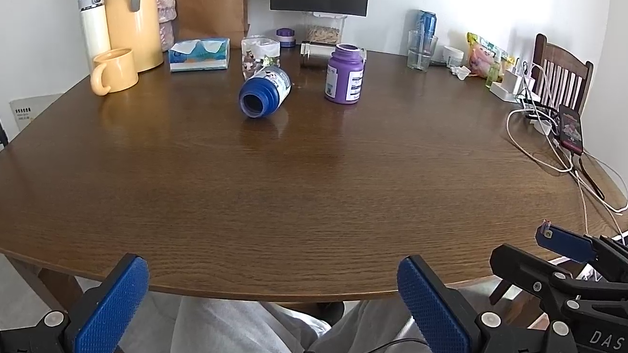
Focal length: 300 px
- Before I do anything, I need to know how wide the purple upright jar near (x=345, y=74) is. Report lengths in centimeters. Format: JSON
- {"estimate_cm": 6.4}
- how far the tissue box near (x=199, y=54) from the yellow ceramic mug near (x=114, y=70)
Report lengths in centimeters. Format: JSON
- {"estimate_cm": 19.0}
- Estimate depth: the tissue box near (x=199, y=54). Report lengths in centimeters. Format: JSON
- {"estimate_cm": 59.5}
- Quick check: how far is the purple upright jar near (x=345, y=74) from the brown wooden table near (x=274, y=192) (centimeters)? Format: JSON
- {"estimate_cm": 26.4}
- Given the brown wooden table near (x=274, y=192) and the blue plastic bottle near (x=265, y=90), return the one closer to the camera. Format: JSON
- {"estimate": "brown wooden table"}
